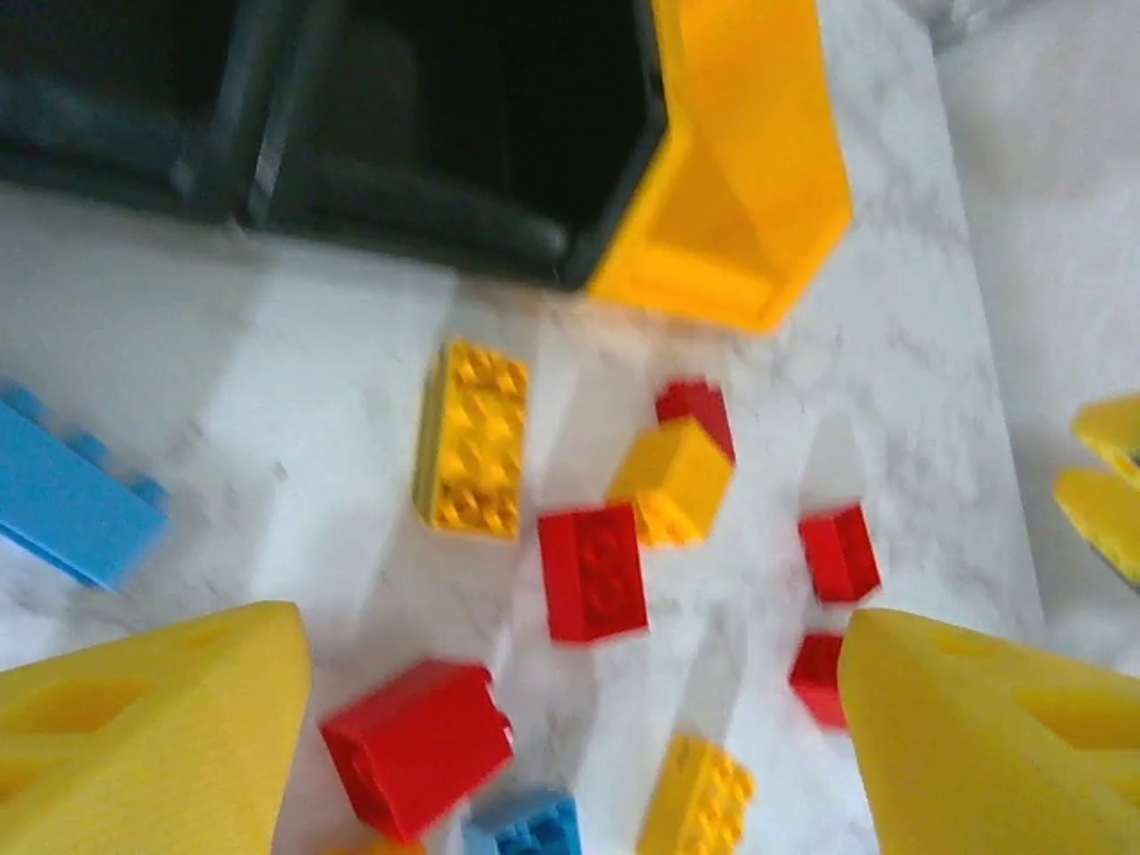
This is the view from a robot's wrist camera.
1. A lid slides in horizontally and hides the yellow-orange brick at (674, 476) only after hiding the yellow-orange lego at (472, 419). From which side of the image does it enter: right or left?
left
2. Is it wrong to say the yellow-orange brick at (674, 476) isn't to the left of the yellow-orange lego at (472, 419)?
no
